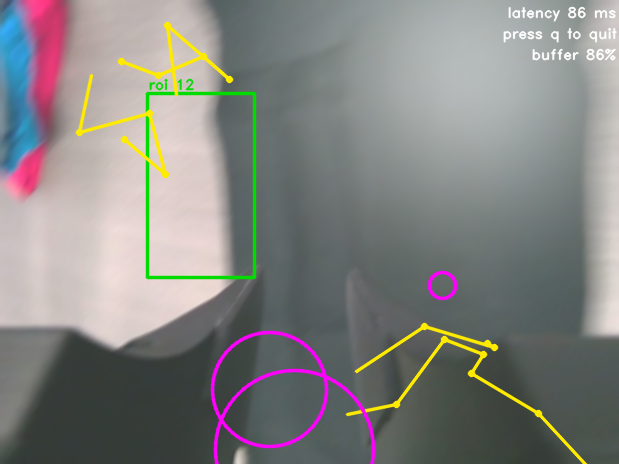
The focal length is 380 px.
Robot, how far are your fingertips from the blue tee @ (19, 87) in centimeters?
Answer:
The blue tee @ (19, 87) is located 43.4 cm from the end effector's fingertips.
